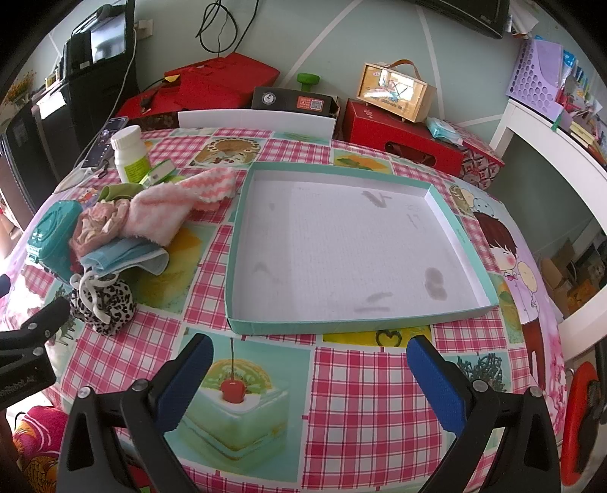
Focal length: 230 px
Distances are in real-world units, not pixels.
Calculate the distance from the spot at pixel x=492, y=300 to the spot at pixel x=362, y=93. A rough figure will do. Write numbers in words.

sixty-five centimetres

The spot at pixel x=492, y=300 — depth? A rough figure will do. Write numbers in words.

twenty-one centimetres

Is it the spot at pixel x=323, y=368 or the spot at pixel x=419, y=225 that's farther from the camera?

the spot at pixel x=419, y=225

